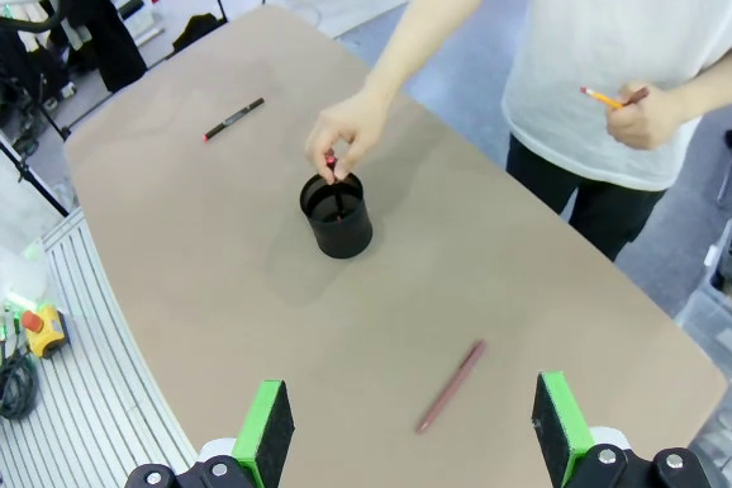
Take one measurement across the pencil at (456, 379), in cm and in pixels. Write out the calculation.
True size ≈ 13.7 cm
Opposite edges: (420, 433), (483, 342)
Apparent size = √((483 − 420)² + (433 − 342)²) = 111 px
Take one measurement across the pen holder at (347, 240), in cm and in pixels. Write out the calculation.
True size ≈ 7.1 cm
Opposite edges: (309, 222), (365, 209)
Apparent size = √((365 − 309)² + (222 − 209)²) = 57 px
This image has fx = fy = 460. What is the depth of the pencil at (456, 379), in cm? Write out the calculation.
Depth = focal length × true size ÷ apparent size = 460 × 13.7 ÷ 111 = 56.8 cm
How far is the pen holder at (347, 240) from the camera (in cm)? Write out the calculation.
Depth = focal length × true size ÷ apparent size = 460 × 7.1 ÷ 57 = 57.3 cm
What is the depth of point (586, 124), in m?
0.701
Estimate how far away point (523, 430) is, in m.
0.519
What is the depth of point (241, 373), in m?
0.570
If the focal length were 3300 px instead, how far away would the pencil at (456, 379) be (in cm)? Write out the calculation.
Depth = focal length × true size ÷ apparent size = 3300 × 13.7 ÷ 111 = 407.3 cm
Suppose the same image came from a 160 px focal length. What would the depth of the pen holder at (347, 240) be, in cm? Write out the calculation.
Depth = focal length × true size ÷ apparent size = 160 × 7.1 ÷ 57 = 19.9 cm
